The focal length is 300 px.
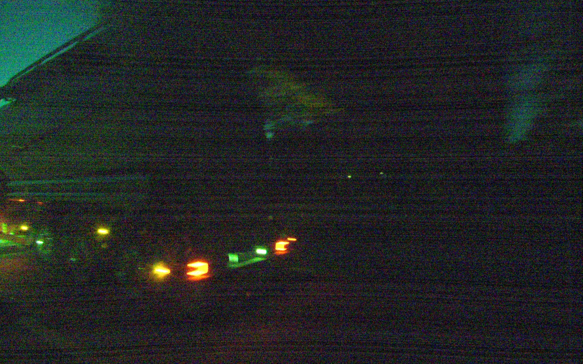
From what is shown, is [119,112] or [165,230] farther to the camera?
[119,112]

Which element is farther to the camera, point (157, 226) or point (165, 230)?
point (157, 226)

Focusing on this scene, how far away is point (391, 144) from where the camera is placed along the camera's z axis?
27.1 meters

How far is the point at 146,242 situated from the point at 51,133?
3054mm

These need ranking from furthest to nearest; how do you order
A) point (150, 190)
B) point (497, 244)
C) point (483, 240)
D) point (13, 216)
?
1. point (483, 240)
2. point (497, 244)
3. point (13, 216)
4. point (150, 190)

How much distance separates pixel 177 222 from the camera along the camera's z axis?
329 centimetres

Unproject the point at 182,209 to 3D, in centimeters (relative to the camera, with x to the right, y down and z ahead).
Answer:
(-114, 22, 312)

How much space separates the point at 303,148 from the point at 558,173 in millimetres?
16755

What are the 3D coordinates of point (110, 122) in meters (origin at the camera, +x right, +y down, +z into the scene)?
(-2.34, -0.82, 3.85)

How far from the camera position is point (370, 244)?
8.70 metres

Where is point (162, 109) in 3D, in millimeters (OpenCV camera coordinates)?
(-1495, -867, 3451)

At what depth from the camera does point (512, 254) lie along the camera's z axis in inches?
272

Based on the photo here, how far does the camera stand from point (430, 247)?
310 inches

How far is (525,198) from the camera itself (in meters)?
10.5

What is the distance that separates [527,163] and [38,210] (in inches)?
736

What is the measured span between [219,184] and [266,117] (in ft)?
4.34

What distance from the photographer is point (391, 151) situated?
25.9 metres

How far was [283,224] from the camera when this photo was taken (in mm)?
3964

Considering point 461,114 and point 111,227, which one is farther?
point 461,114

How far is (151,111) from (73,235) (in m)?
2.31

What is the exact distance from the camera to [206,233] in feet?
10.9

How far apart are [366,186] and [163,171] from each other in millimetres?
8525

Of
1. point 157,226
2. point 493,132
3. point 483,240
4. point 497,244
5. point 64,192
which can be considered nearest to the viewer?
point 157,226
